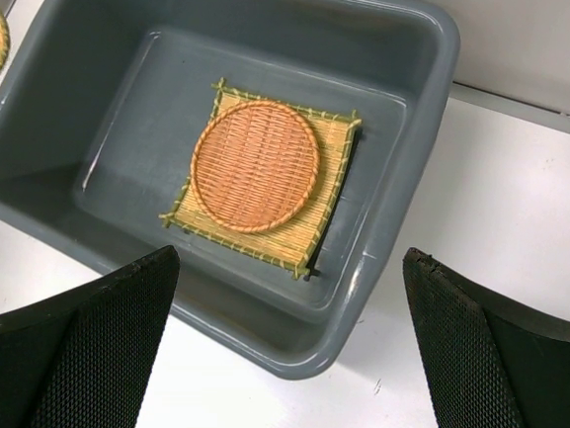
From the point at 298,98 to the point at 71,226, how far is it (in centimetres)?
33.7

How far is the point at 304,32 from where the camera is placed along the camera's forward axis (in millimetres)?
458

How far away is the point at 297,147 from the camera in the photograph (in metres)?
0.49

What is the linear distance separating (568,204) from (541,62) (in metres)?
0.16

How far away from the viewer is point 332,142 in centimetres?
48.9

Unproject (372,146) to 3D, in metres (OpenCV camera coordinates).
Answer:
(0.112, -0.086, 0.488)

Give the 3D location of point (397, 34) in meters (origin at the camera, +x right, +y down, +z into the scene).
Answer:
(0.115, -0.184, 0.384)

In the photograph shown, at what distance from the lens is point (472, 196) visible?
0.45 m

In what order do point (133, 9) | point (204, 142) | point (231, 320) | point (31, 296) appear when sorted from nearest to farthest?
1. point (231, 320)
2. point (204, 142)
3. point (133, 9)
4. point (31, 296)

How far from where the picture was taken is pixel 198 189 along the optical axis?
1.689ft

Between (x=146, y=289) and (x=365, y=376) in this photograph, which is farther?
(x=365, y=376)

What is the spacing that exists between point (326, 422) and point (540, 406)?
456 mm

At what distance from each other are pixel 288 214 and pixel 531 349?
16.32 inches

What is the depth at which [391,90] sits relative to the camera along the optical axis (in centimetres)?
48.3

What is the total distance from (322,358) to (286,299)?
160 mm

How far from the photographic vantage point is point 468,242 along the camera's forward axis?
0.45 m

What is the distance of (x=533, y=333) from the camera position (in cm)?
6.7

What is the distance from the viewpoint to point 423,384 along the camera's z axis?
43.8 centimetres

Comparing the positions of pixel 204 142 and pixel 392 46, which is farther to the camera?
pixel 204 142

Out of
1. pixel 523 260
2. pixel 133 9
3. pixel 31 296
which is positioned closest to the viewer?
pixel 523 260

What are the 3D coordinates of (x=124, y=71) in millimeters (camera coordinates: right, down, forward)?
(-252, -225, 617)

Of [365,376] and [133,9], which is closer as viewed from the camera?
[365,376]

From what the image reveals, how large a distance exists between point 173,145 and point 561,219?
51.6 centimetres
